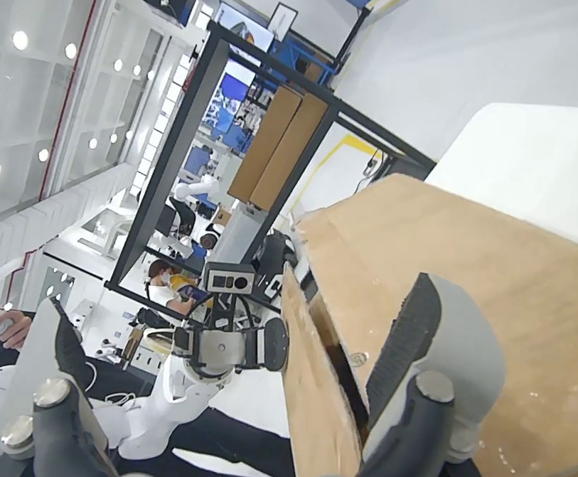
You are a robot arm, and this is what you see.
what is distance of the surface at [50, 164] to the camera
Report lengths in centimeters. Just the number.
467.9

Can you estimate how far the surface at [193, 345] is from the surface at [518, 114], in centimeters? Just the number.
51.7

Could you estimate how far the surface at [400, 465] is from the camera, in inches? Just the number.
2.5

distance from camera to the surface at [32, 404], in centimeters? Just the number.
7.1

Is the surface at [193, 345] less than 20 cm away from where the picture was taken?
Nope

